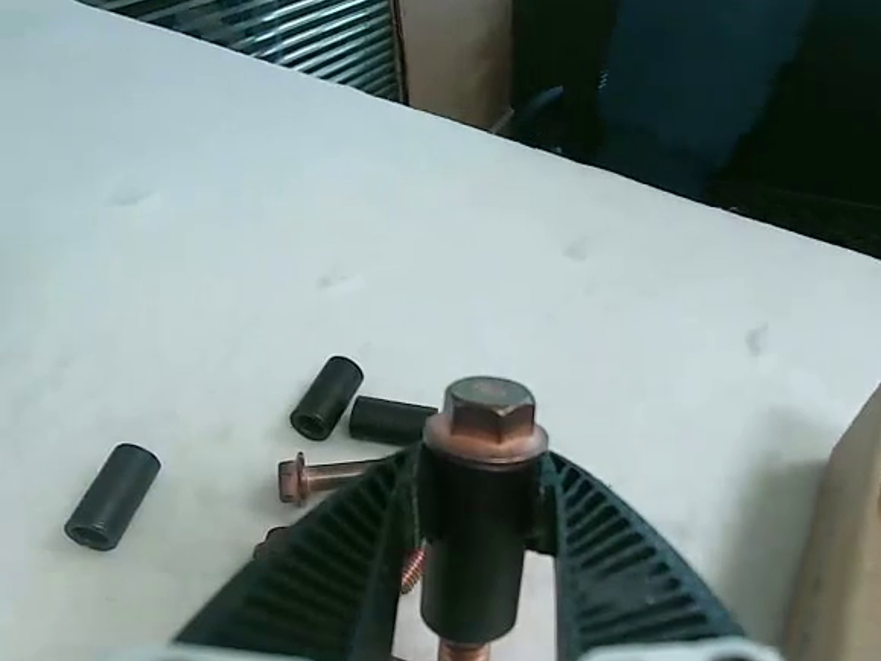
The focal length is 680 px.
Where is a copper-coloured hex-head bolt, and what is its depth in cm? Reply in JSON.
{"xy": [484, 425], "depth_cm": 11.8}
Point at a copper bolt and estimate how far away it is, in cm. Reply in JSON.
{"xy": [298, 478], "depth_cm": 25.5}
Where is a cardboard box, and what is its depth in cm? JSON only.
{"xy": [880, 620], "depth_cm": 25.0}
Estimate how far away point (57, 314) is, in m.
0.329
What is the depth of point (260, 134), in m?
0.473
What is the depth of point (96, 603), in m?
0.232
